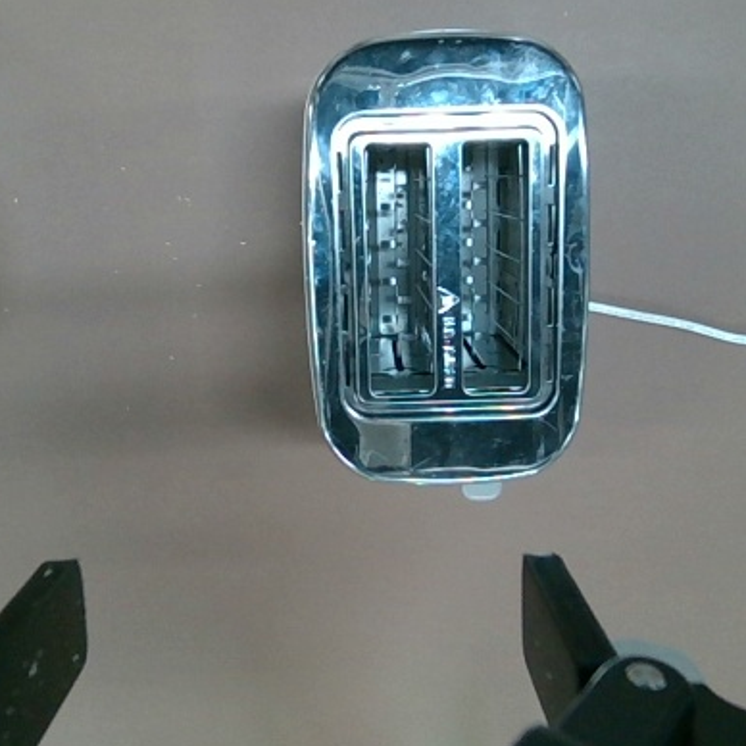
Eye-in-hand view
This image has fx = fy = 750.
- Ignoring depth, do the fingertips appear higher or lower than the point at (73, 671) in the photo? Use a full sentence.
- In the photo, the fingertips appear higher than the point at (73, 671).
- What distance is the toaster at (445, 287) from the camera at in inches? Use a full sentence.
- The depth of the toaster at (445, 287) is 15.9 inches.
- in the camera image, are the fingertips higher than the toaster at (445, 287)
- No.
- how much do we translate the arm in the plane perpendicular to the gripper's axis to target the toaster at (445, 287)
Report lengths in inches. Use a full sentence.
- Before approaching the toaster at (445, 287), the arm must first move 2.5 inches right and 1.5 inches up.
